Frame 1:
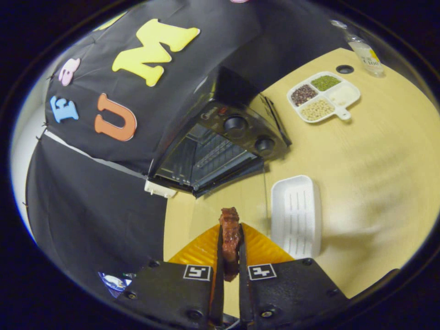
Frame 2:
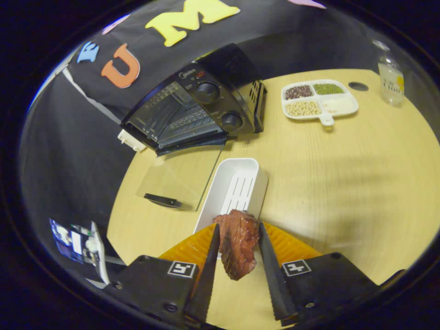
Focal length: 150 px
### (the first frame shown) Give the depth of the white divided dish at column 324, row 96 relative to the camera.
0.233 m

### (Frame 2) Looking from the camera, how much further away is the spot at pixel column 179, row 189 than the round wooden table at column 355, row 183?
0.213 m

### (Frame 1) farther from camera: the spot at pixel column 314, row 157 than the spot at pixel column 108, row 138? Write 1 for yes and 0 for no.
0

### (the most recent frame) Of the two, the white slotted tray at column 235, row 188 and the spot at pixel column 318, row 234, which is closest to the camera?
The spot at pixel column 318, row 234

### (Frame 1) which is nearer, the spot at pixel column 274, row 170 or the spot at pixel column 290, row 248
The spot at pixel column 290, row 248

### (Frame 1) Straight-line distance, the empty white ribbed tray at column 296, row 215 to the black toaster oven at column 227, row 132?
0.193 m

